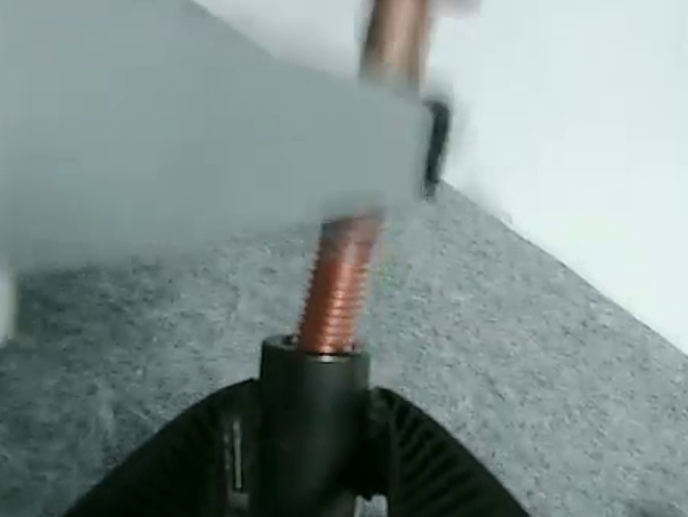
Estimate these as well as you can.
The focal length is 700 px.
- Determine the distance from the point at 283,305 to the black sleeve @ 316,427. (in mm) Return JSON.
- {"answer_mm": 224}
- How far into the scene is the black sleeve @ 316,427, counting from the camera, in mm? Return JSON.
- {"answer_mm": 108}
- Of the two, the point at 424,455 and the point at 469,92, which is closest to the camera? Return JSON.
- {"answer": "point at 424,455"}
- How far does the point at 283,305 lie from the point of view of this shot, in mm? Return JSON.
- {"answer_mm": 330}
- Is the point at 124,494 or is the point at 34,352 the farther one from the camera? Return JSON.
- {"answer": "point at 34,352"}
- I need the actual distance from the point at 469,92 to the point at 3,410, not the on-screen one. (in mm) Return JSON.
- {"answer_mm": 365}
